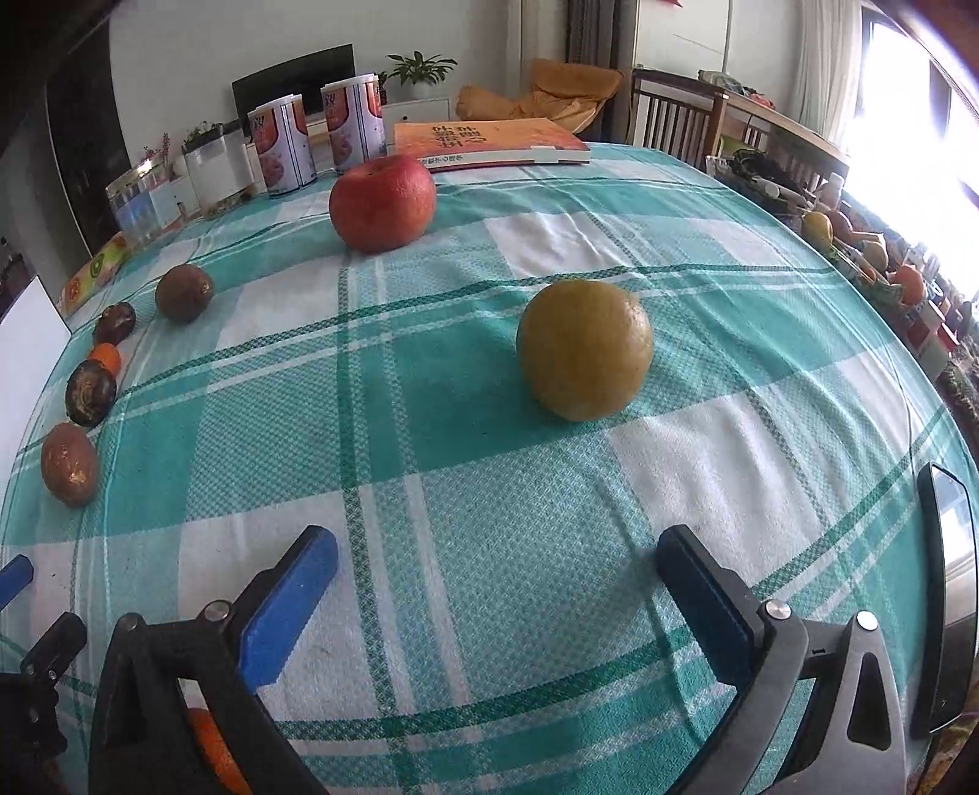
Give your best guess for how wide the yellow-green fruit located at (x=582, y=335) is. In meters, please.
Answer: 0.045
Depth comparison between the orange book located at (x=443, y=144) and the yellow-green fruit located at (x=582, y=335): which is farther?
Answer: orange book
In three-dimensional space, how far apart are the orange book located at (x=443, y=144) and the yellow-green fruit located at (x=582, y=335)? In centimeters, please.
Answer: 33.9
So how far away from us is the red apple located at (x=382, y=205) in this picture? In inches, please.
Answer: 7.1
